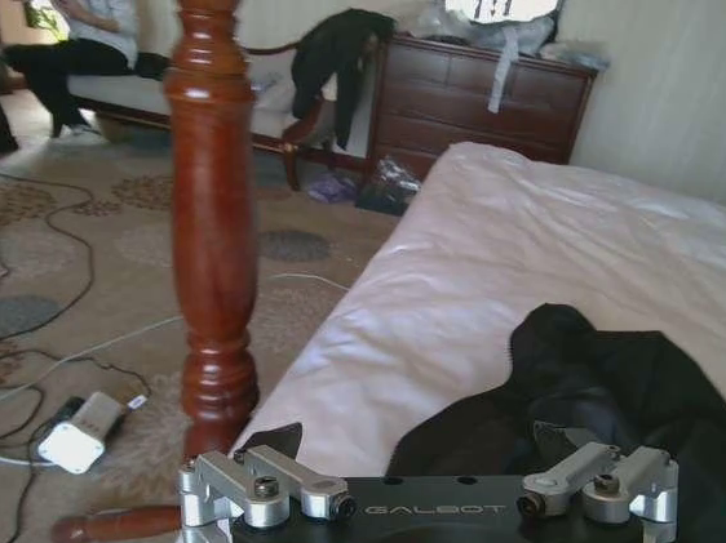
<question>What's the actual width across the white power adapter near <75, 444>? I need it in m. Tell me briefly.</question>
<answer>0.096 meters, roughly.</answer>
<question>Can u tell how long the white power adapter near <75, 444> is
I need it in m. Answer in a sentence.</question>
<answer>It's about 0.175 meters long.</answer>
